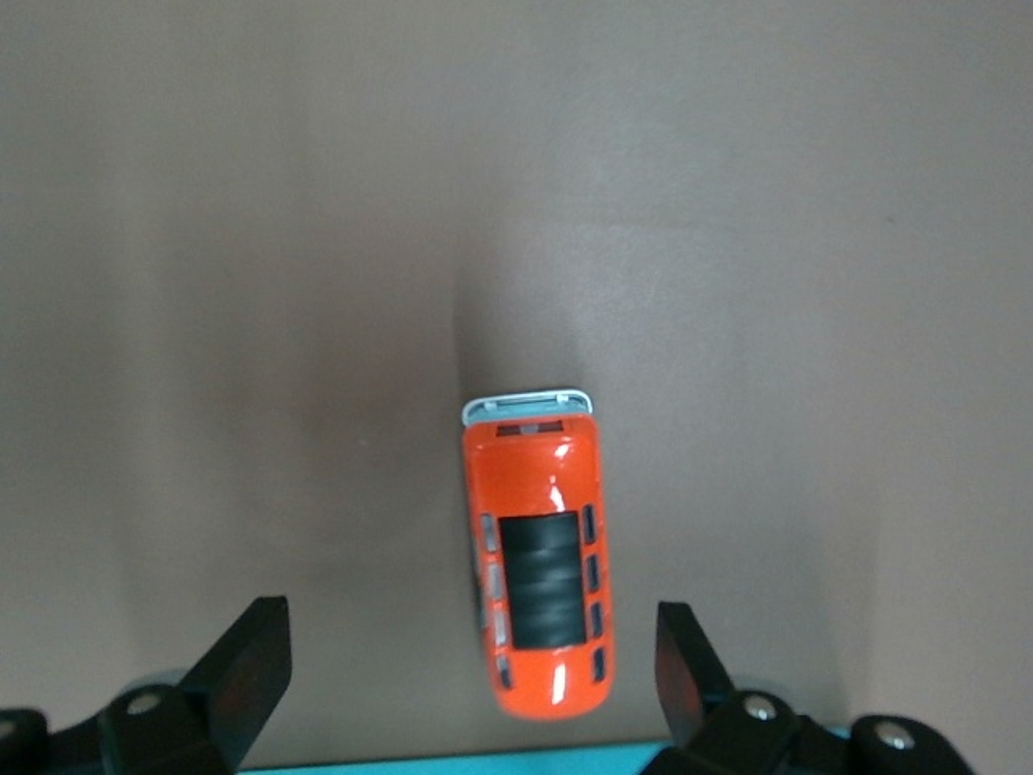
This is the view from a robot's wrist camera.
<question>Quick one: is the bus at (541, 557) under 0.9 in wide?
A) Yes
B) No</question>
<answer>B) No</answer>
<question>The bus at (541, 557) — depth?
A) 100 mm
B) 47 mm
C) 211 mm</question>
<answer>C) 211 mm</answer>
